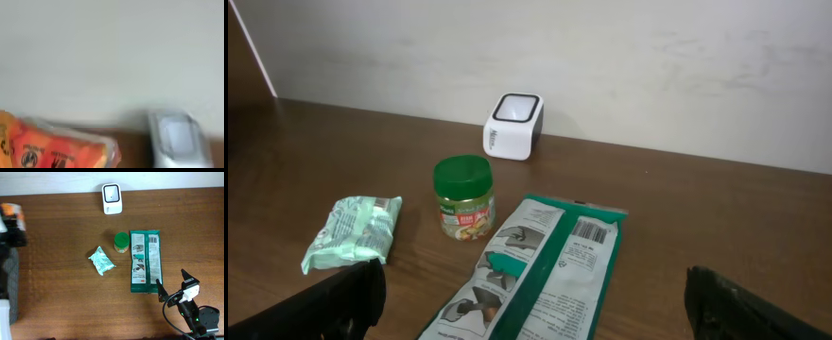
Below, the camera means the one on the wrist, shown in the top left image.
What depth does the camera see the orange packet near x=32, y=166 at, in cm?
Approx. 9.3 cm

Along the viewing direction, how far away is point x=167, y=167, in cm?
Approx. 56.1 cm

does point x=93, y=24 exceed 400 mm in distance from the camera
Yep

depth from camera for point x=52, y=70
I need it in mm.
Approx. 561 mm

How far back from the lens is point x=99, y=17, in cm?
Approx. 50.9 cm

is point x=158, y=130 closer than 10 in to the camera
Nope

